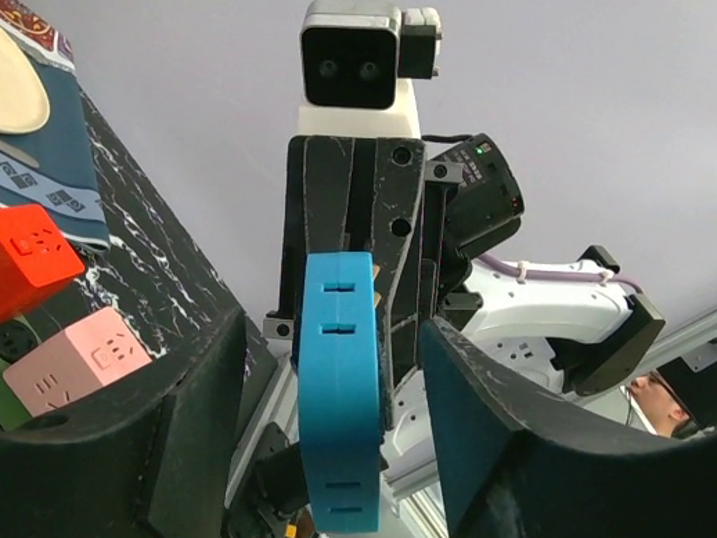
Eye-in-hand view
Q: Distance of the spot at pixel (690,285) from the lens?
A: The camera is separated from the spot at pixel (690,285) by 81.2 centimeters.
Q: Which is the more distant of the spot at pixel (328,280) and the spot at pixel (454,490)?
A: From the camera's viewpoint, the farther of the spot at pixel (328,280) and the spot at pixel (454,490) is the spot at pixel (328,280).
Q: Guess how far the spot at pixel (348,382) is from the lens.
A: The camera is separated from the spot at pixel (348,382) by 11.4 centimeters.
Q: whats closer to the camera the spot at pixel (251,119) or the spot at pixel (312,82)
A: Comparing the spot at pixel (251,119) and the spot at pixel (312,82), the smaller distance from the camera belongs to the spot at pixel (312,82).
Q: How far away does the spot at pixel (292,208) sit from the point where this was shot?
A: In camera coordinates, the spot at pixel (292,208) has a depth of 24.4 centimeters.
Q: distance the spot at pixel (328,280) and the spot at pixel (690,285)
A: Measured in 3D, the distance from the spot at pixel (328,280) to the spot at pixel (690,285) is 84.0 centimeters.
